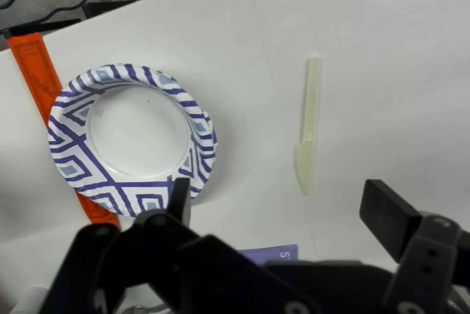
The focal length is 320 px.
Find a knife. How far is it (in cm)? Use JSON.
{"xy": [310, 127], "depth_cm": 32.1}
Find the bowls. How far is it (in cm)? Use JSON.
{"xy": [139, 131], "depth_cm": 32.0}
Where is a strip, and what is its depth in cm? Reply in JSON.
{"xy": [35, 70], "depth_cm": 29.2}
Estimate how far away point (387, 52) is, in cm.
28.9
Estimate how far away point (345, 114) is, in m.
0.32
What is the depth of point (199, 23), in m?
0.28
